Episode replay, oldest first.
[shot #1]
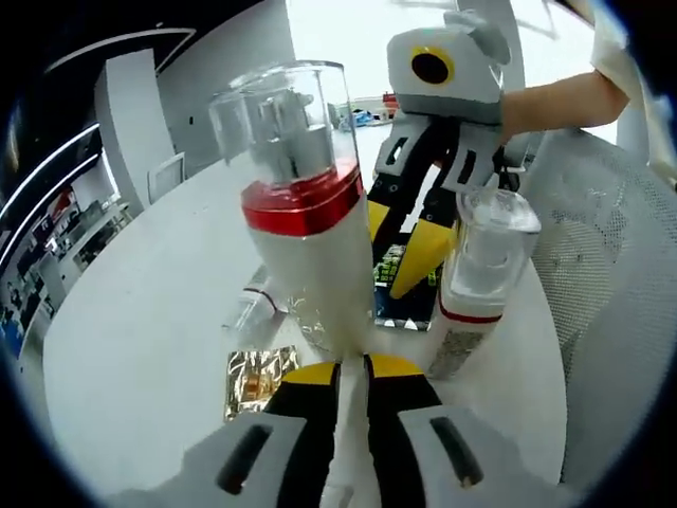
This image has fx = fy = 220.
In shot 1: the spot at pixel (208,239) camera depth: 32 cm
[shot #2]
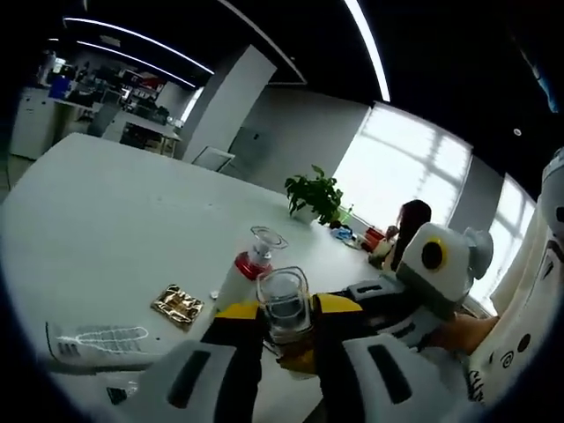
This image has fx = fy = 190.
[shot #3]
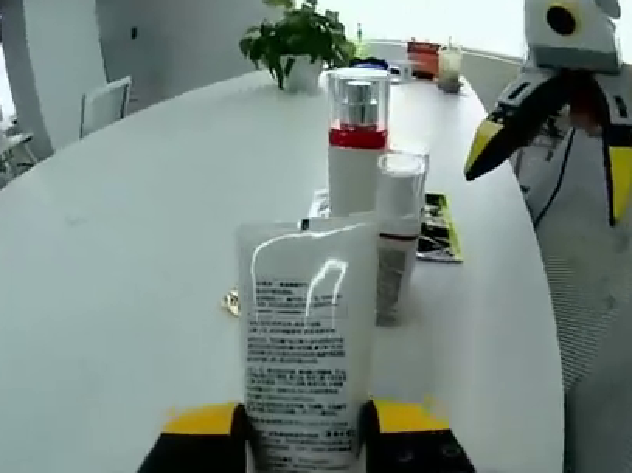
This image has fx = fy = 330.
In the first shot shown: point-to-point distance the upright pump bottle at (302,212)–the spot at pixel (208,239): 34 cm
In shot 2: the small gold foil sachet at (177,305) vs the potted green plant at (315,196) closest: the small gold foil sachet
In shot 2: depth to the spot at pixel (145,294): 19 cm
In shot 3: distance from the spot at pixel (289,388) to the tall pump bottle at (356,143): 15 cm
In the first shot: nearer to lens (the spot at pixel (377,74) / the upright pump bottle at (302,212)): the upright pump bottle at (302,212)
